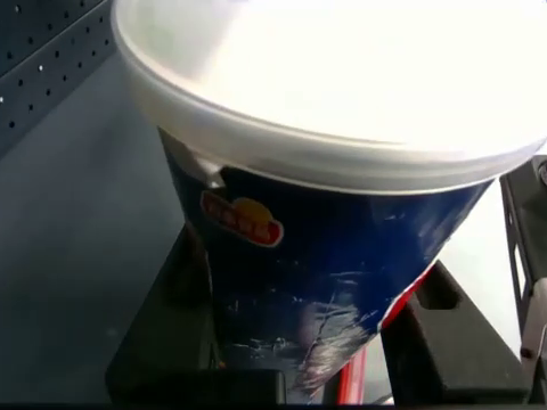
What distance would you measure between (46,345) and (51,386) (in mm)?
25

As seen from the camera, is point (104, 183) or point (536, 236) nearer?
point (104, 183)

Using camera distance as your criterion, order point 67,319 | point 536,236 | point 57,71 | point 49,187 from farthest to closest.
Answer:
point 536,236, point 57,71, point 49,187, point 67,319

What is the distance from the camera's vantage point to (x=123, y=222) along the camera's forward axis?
0.887 feet

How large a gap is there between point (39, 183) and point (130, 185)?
0.071m

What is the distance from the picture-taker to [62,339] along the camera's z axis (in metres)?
0.214

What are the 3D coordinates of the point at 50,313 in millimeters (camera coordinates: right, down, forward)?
(-138, 67, 223)

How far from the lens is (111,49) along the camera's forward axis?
16.56 inches

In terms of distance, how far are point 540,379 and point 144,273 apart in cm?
38.1

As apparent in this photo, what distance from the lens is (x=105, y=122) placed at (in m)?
0.340

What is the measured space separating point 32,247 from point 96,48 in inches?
9.89

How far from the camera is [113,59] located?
41.0 cm

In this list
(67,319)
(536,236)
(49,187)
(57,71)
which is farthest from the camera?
(536,236)

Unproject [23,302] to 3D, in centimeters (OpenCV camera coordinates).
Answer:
(-15.7, 6.1, 22.7)

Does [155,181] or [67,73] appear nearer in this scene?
[155,181]

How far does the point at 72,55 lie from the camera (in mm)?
369

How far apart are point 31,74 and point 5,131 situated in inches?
2.26

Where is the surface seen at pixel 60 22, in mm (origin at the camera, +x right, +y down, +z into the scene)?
(-203, -174, 348)

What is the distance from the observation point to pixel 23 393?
195mm

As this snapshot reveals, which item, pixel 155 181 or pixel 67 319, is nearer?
pixel 67 319

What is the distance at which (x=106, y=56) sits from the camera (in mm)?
414

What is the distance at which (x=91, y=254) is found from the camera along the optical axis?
0.824ft
